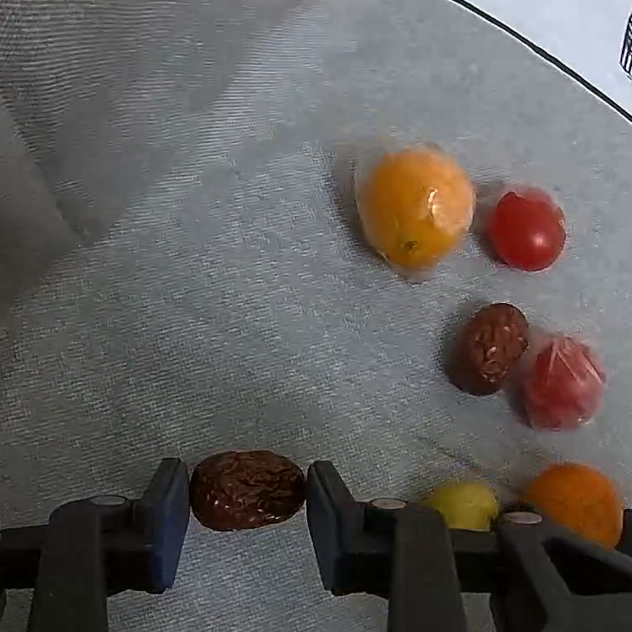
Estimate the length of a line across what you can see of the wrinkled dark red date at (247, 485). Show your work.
Physical span ~ 1.9 cm
Edge pixels: (246, 451), (249, 529)
Span in the image = sqrt((249 - 246)**2 + (529 - 451)**2) = 78 px
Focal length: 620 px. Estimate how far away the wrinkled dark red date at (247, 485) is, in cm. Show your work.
Distance from the camera = focal length * physical span / span in the image = 620 * 1.9 / 78 = 15.1 cm
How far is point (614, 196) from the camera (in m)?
0.245
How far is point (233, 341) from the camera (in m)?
0.191
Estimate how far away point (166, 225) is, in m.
0.199
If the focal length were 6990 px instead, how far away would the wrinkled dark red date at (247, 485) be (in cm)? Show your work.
Distance from the camera = focal length * physical span / span in the image = 6990 * 1.9 / 78 = 170.3 cm
